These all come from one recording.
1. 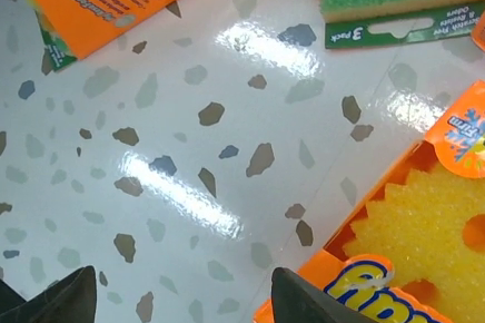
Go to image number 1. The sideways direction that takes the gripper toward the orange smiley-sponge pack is right.
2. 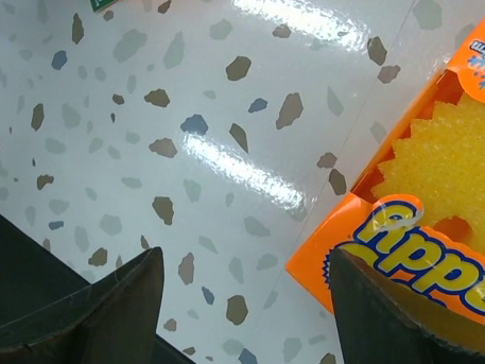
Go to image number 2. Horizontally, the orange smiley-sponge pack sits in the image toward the right.
